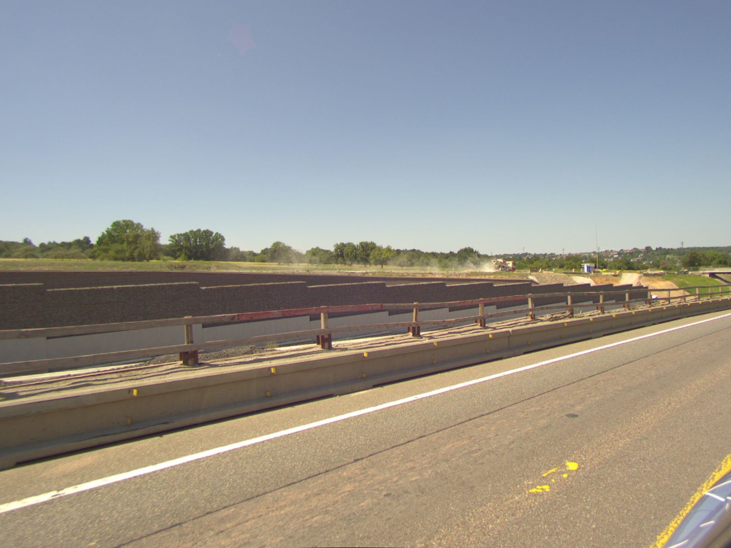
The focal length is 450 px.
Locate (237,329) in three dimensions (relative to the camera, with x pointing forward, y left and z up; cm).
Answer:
(3673, 1044, -437)

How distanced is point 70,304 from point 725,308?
119 feet

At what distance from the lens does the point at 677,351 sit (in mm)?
8696

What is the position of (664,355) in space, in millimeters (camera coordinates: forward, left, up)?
(8271, -5341, -1402)

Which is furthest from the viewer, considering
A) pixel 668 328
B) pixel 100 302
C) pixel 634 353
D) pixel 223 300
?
pixel 223 300

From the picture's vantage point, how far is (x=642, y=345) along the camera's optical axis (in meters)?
9.65

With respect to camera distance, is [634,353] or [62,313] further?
[62,313]

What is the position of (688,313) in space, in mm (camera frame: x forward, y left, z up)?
(16894, -11803, -1389)

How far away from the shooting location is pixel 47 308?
1123 inches

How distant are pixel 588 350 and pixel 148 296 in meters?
31.0

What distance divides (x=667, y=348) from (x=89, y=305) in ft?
106

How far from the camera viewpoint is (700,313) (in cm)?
1793

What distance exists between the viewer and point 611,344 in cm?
985

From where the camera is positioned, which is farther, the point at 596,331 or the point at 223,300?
the point at 223,300

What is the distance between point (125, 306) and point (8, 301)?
653 centimetres

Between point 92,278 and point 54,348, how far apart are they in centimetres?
4926

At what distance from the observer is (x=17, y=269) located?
64.8 m

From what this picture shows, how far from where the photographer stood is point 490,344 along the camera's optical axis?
328 inches

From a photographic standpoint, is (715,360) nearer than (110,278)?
Yes

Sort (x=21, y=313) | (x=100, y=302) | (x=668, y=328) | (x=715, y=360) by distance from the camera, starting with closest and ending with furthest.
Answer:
(x=715, y=360)
(x=668, y=328)
(x=21, y=313)
(x=100, y=302)

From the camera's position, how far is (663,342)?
32.7 ft

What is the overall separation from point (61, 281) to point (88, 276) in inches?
147

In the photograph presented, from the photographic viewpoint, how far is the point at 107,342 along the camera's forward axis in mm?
30522
